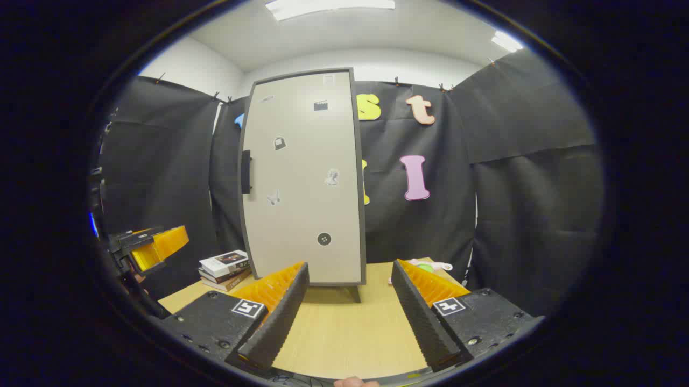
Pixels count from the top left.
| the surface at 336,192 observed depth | 474 millimeters. |
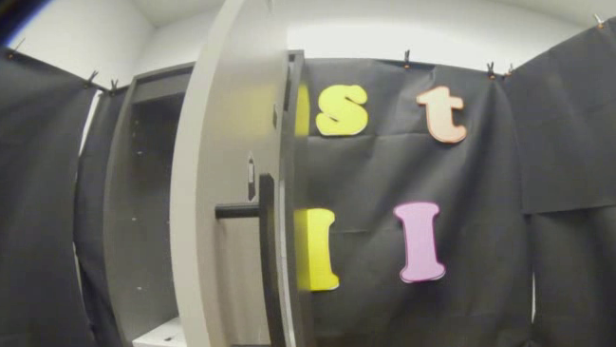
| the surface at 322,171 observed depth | 1057 millimeters. |
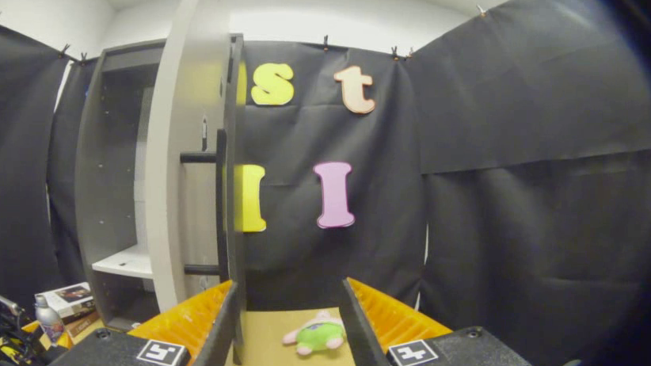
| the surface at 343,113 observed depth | 1071 millimeters. |
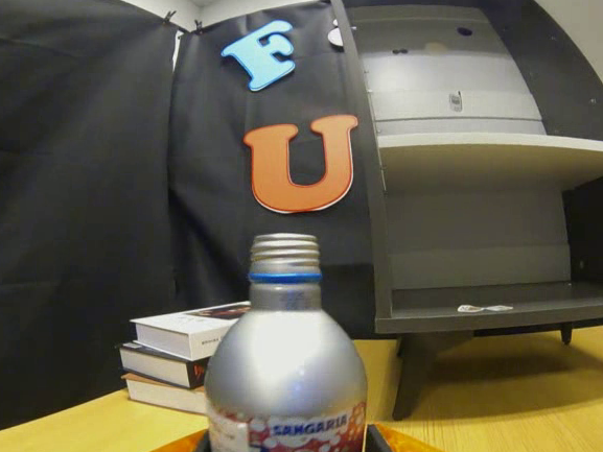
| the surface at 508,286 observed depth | 452 millimeters. |
